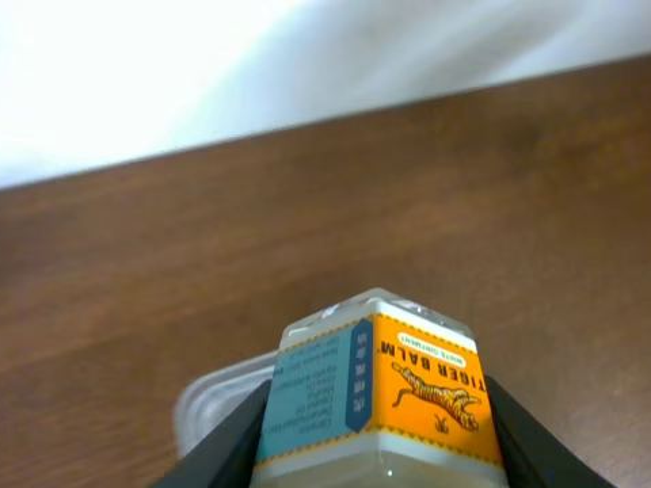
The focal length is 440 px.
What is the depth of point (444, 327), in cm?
8.9
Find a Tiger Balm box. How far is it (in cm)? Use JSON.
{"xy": [379, 414], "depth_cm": 6.4}
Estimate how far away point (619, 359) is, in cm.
36.9
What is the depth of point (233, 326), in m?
0.336
